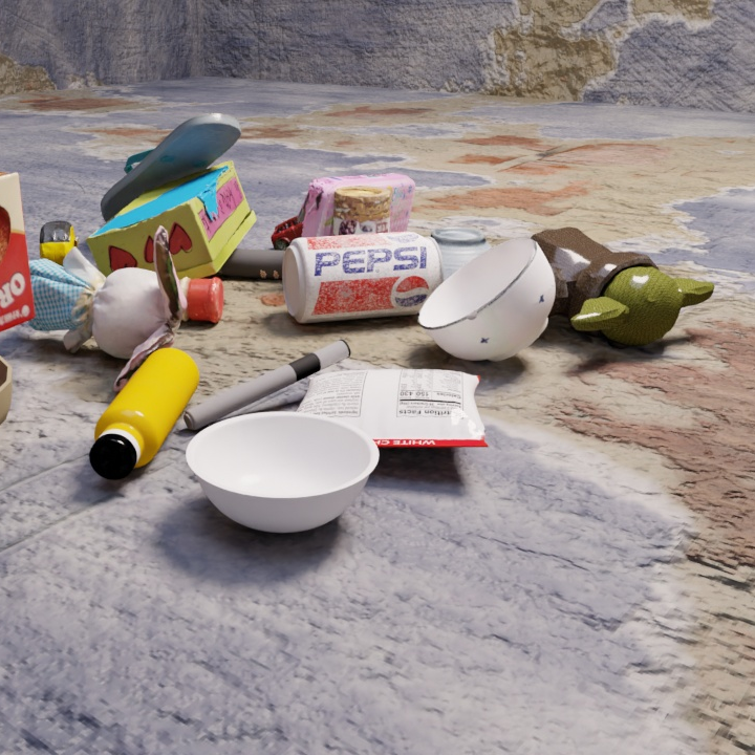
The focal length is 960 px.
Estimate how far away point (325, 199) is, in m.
1.036
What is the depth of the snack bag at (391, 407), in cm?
66.3
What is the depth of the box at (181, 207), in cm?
101.1
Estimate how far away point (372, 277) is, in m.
0.853
